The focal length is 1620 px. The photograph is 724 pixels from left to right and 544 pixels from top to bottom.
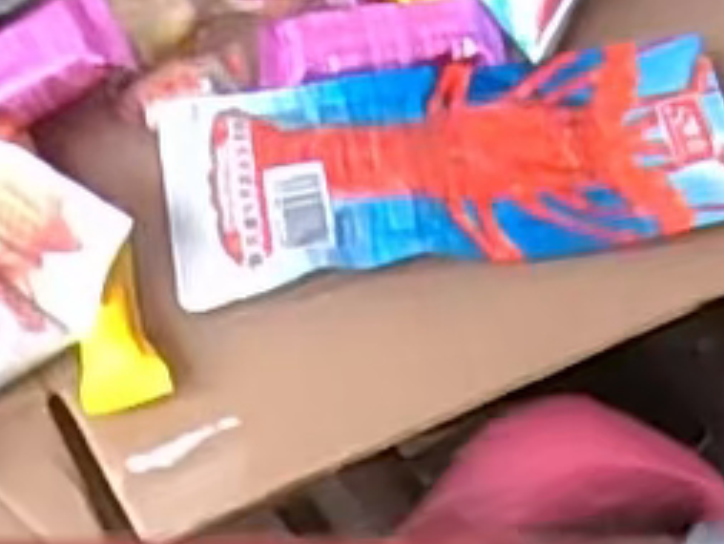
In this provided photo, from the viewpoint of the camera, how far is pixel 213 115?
59.3 cm

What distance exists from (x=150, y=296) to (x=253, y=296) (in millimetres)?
34

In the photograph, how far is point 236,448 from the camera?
19.87 inches

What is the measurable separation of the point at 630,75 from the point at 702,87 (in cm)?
2.7

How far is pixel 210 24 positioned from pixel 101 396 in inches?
6.96

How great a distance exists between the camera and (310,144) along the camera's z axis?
0.572 m

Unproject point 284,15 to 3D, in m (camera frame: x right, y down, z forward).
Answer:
(-0.029, -0.098, 0.630)

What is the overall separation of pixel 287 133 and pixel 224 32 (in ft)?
0.219

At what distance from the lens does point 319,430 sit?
50.6 cm

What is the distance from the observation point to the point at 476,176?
0.560 meters

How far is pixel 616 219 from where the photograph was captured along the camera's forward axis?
54.7 centimetres

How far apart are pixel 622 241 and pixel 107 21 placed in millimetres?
201

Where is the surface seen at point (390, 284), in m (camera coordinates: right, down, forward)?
(0.010, 0.004, 0.538)

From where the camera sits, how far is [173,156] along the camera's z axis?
0.582m

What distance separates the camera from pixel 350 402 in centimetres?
51.1

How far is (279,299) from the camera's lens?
0.539m

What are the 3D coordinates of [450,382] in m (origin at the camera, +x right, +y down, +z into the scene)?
(0.028, 0.035, 0.513)

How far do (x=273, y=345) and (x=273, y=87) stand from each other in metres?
0.116
